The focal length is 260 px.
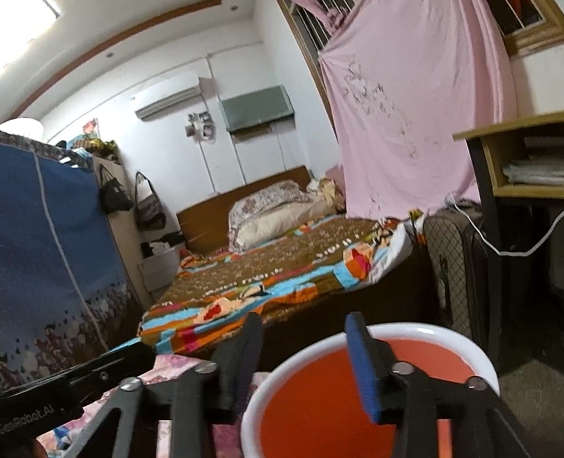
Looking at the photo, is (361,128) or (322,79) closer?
(361,128)

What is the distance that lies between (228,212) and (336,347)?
7.526 ft

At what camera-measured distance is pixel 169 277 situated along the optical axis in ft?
6.851

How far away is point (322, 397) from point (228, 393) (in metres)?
0.307

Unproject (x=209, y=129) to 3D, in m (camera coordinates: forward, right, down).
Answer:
(2.543, -0.777, -1.064)

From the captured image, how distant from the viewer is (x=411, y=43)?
2.576ft

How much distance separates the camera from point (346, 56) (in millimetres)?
1290

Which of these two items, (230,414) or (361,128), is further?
(361,128)

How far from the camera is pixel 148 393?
0.062 metres

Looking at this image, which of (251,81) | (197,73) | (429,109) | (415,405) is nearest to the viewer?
(415,405)

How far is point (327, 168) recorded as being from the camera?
228.1 centimetres

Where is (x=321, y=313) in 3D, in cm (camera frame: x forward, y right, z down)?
(65.5, 10.3, 22.5)

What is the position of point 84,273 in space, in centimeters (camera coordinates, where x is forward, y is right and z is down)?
(116.5, -115.9, 22.3)

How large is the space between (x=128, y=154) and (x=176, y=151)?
0.588m

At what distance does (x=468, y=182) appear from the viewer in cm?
77.8

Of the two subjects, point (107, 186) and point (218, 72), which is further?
point (218, 72)

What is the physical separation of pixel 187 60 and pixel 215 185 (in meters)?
1.629

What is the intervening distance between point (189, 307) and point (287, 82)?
236.0cm

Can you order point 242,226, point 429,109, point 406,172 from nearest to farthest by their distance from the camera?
point 429,109 → point 406,172 → point 242,226

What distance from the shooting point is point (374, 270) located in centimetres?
67.6

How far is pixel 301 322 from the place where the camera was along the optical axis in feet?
2.133

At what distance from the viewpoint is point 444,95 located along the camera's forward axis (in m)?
0.756

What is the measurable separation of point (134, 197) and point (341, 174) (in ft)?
6.863
